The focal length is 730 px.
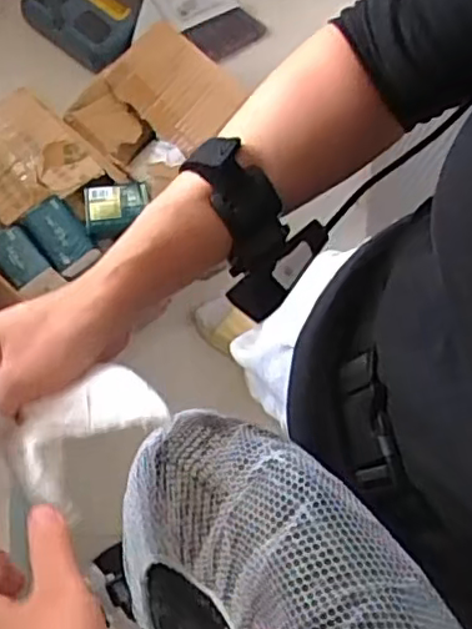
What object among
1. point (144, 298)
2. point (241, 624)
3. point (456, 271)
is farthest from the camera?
point (144, 298)

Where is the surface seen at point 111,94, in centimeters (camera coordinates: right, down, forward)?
(-22.0, -39.0, 126.6)

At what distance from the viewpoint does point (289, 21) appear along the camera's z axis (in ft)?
5.076

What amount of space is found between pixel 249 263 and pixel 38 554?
0.666ft

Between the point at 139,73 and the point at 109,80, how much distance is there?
2.17 inches

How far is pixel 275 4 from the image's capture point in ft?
5.071

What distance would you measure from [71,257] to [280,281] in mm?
742

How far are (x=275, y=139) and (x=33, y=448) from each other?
0.717 feet

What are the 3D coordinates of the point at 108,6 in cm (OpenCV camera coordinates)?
(-25.7, -61.9, 143.1)

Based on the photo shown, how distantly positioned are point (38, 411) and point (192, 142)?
994 millimetres

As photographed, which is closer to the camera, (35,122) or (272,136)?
(272,136)

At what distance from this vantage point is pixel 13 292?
1114 millimetres

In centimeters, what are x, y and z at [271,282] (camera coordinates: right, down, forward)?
(2.1, -1.9, 44.2)

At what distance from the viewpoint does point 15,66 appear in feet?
5.032

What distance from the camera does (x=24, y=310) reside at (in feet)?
1.278

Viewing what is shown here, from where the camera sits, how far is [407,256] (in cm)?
42.0

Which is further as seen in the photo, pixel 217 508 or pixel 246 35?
pixel 246 35

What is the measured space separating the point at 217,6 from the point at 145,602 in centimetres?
128.1

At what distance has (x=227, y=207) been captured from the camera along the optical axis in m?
0.412

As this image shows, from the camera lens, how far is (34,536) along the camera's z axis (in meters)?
0.339

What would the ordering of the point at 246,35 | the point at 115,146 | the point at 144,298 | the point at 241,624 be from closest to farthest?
the point at 241,624, the point at 144,298, the point at 115,146, the point at 246,35

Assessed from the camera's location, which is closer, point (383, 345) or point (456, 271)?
point (456, 271)

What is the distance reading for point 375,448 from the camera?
41.3 centimetres
